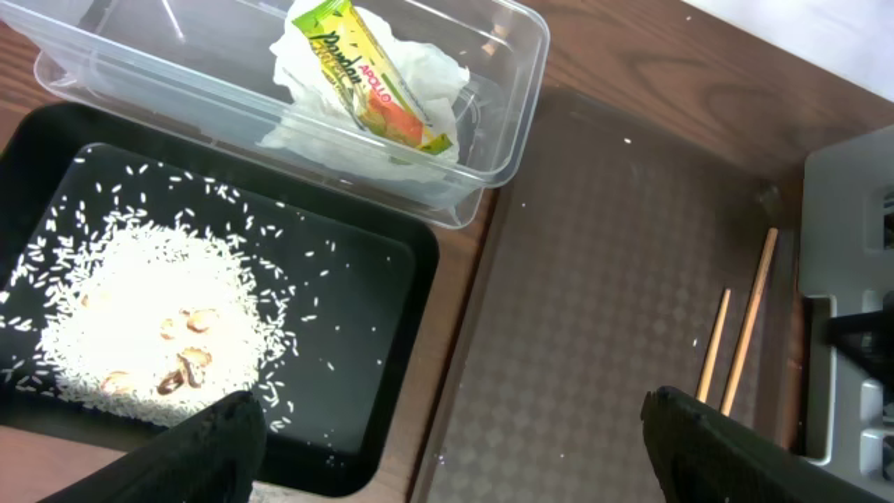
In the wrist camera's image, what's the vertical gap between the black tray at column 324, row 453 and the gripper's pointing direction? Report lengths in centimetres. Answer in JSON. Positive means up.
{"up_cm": -19.1}

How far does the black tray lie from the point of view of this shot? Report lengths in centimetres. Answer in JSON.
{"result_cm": 31.3}

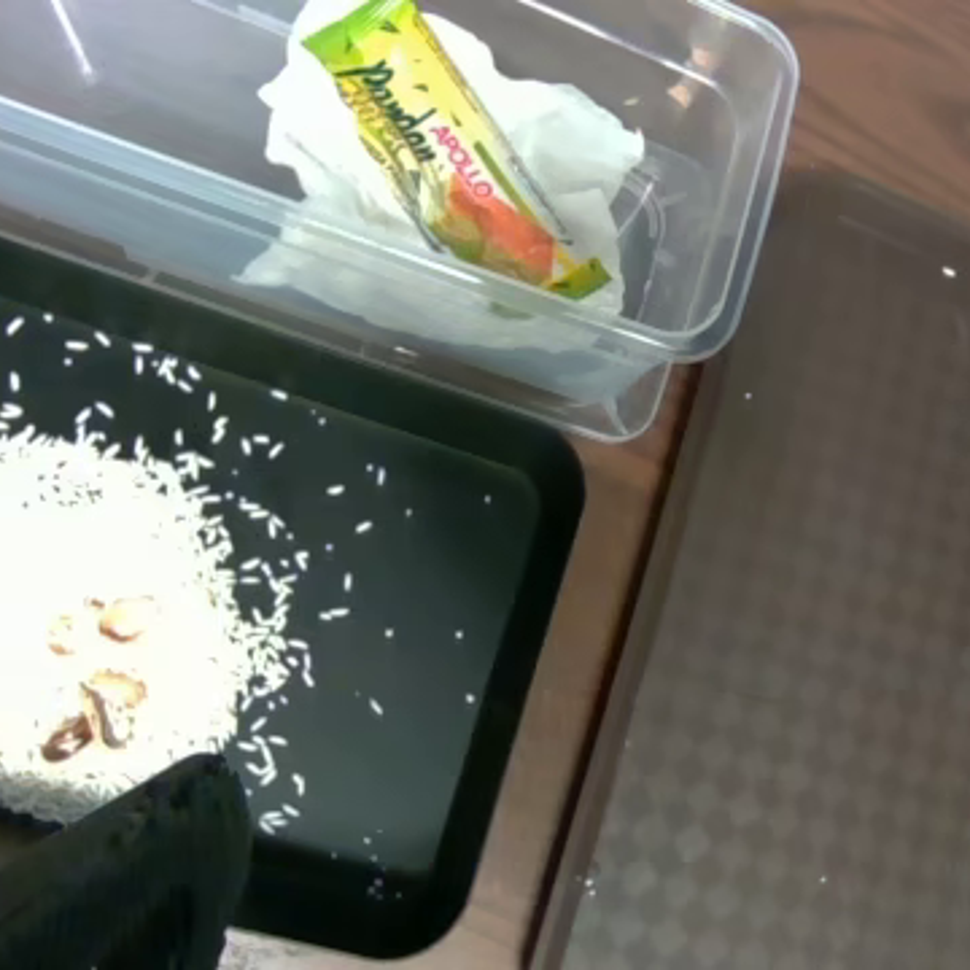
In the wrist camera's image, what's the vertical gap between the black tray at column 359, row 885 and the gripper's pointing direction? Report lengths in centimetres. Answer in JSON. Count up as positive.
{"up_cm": -19.3}

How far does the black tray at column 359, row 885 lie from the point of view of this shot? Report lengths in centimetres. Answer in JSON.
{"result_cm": 31.1}

